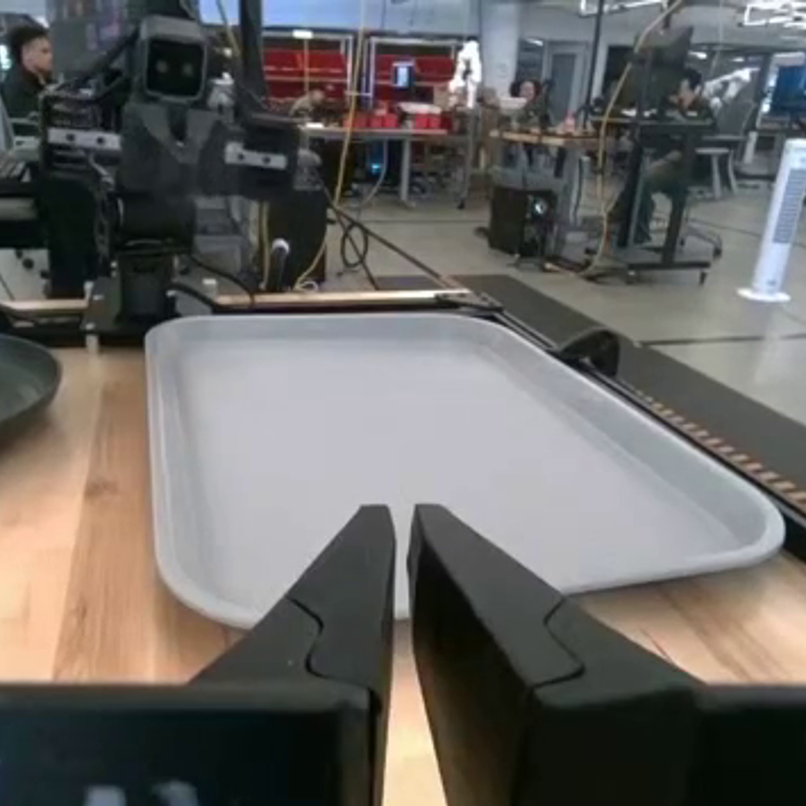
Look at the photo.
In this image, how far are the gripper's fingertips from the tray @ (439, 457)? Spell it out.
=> Thirty-nine centimetres
